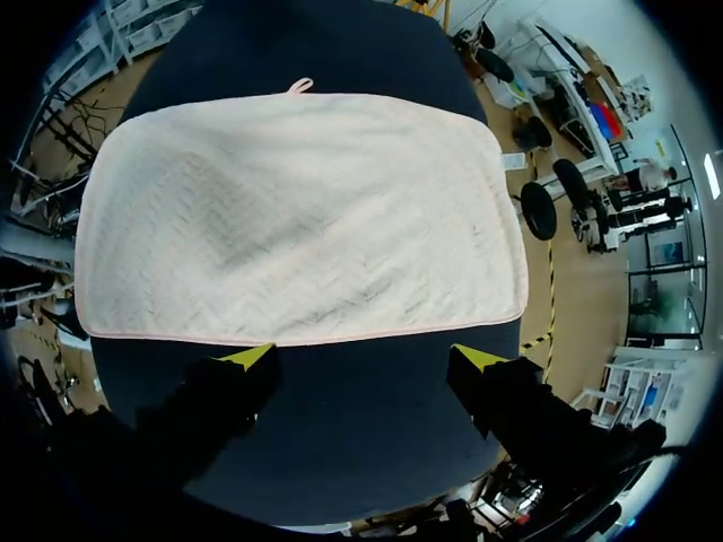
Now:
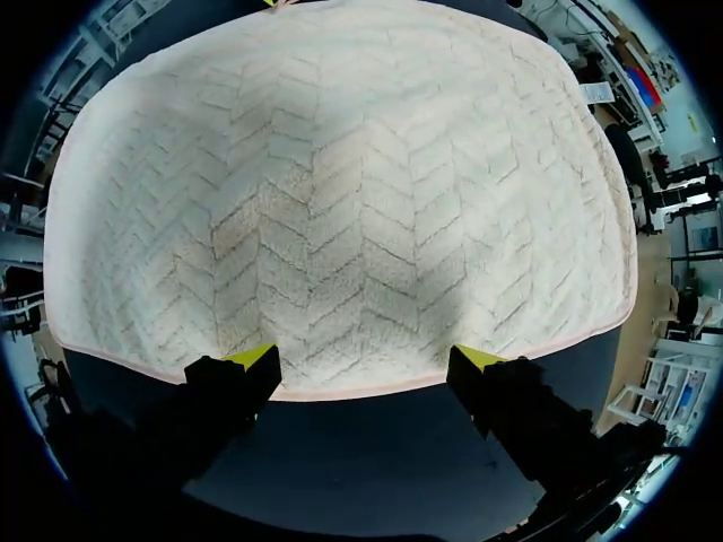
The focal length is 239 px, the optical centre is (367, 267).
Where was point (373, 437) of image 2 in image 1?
[344, 368]
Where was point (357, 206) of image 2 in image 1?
[340, 251]
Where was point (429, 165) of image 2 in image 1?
[375, 231]
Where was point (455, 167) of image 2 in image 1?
[388, 232]
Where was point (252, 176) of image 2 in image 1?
[288, 231]
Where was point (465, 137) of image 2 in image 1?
[397, 214]
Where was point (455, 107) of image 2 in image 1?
[395, 195]
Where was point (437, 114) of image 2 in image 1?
[383, 200]
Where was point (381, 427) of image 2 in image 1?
[348, 361]
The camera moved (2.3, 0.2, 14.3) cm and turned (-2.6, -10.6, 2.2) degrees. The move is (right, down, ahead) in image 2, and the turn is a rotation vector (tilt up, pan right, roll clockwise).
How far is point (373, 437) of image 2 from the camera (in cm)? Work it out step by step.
Match in image 1: (344, 368)
Lens distortion: too large to triangulate
Depth by eye ~ 11.5 cm
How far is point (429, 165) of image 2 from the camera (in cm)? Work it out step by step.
Match in image 1: (375, 231)
Lens distortion: too large to triangulate
Depth by eye ~ 11.9 cm
